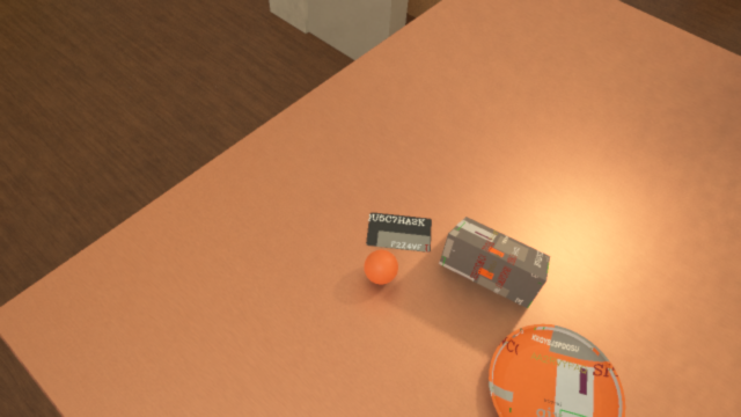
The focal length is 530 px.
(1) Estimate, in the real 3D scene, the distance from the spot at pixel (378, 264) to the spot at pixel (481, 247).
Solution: 4.9 inches.
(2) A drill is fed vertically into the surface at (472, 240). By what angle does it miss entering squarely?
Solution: 38°.
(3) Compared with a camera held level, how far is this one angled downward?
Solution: 55°.
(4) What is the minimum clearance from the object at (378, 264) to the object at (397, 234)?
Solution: 1.0 inches.
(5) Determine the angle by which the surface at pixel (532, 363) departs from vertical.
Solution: 90°.
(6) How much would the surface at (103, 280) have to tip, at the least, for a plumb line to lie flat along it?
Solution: 90°.
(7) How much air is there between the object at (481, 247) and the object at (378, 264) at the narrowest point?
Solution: 2.3 inches.
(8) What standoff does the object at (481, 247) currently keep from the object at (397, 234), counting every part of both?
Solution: 0.7 inches.
